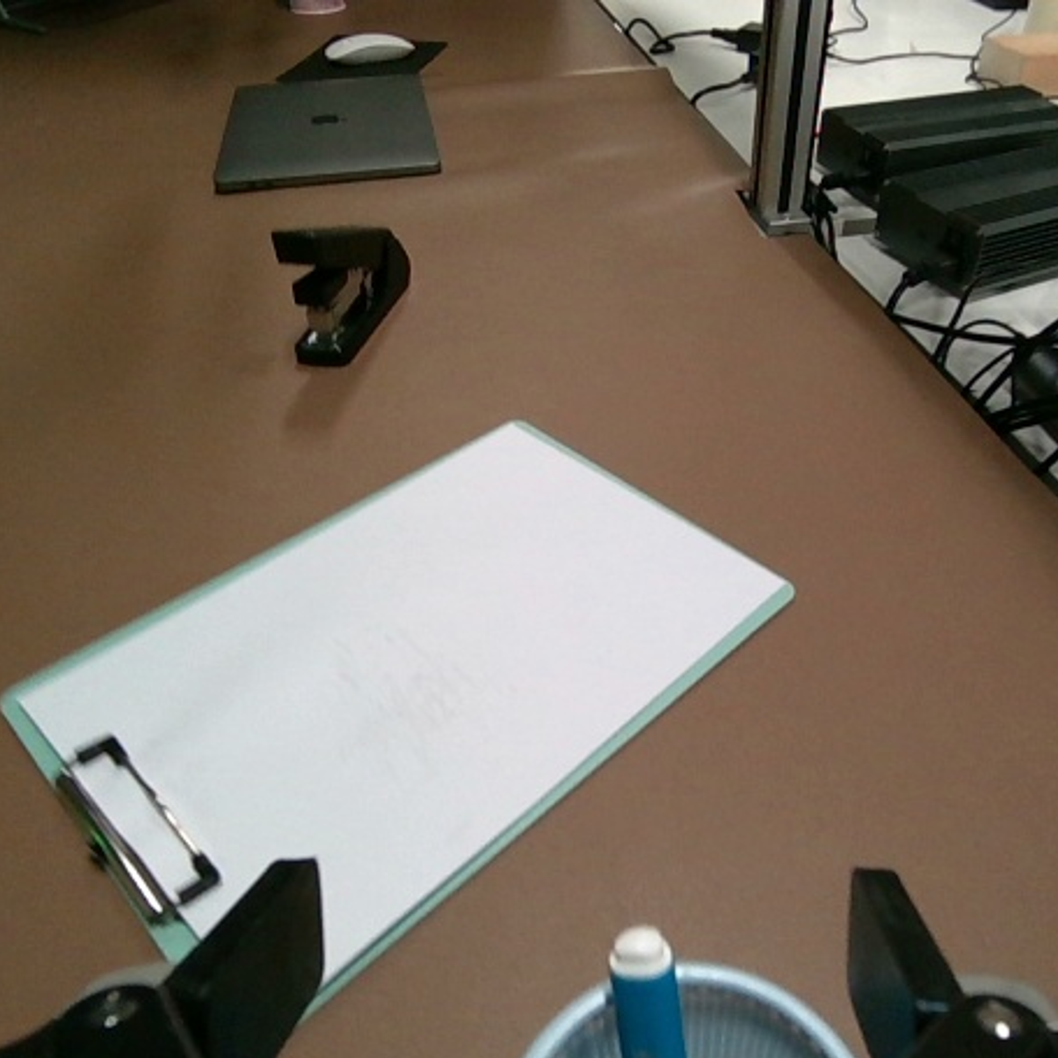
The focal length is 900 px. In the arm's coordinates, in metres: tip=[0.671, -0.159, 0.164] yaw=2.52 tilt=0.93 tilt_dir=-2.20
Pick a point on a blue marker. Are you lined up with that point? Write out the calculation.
Blue marker: at (648, 1028)
Spot straight below the gripper: (607, 1046)
Error right in the image ≈ 0.010 m
Error up in the image ≈ -0.002 m
Image right, in the arm's axes = (cos(yaw), sin(yaw)) = (cos(2.52), sin(2.52)) = (-0.813, 0.582)
Image up, in the arm's axes = (-sin(yaw), cos(yaw)) = (-0.582, -0.813)
Move = error right × image right + error up × image up = 0.010 × (-0.813, 0.582) + (-0.002) × (-0.582, -0.813) = (-0.007, 0.007) m
Goal = tip + move = (0.671, -0.159) + (-0.007, 0.007) = (0.664, -0.152) m
Distance to move = √((-0.007)² + 0.007²) = 0.010 m
Lined up (within 0.02 m)? 0.010 < 0.02, so yes
